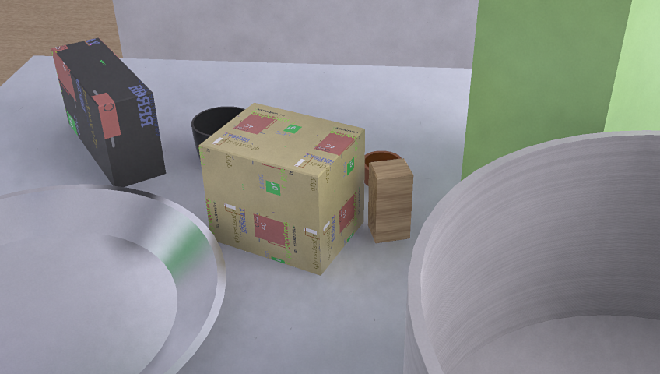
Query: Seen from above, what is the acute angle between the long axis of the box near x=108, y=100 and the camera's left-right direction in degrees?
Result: around 58°
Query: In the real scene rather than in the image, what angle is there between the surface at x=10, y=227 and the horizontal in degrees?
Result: around 36°
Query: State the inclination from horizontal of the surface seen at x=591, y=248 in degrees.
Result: around 89°
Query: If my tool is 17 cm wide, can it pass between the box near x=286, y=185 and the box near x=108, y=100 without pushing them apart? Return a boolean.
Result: false
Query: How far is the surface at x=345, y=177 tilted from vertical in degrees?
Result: around 0°
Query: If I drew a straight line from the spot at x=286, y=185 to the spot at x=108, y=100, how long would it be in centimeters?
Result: around 16 cm
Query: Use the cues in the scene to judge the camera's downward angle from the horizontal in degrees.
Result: around 34°
